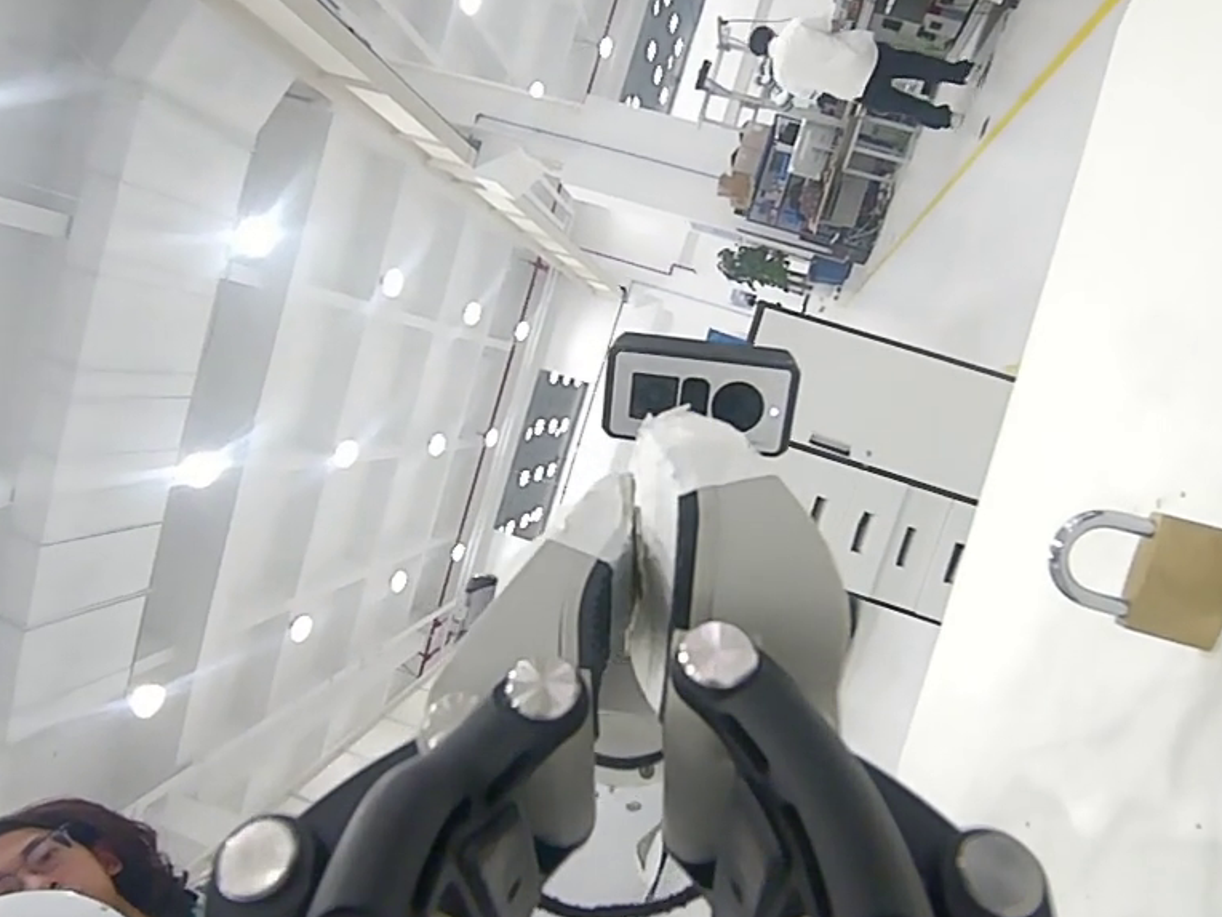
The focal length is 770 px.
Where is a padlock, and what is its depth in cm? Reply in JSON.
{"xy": [1176, 583], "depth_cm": 27.3}
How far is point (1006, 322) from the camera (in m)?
2.880
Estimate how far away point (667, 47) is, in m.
6.591
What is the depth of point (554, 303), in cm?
653.1
